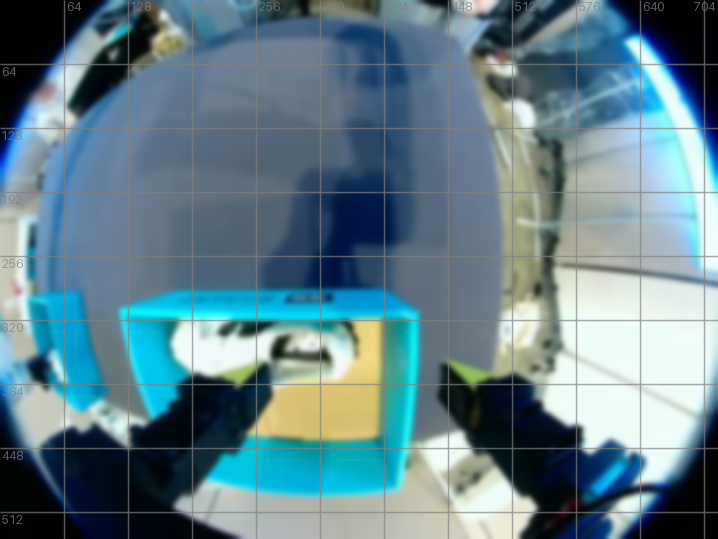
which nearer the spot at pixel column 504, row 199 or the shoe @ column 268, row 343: shoe @ column 268, row 343
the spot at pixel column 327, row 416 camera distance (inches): 14.5
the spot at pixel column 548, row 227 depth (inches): 46.5
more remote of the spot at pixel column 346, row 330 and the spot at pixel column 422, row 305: spot at pixel column 422, row 305
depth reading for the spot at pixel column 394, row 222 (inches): 14.1
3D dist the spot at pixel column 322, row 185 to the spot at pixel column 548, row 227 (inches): 62.1
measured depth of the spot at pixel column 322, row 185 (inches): 13.5
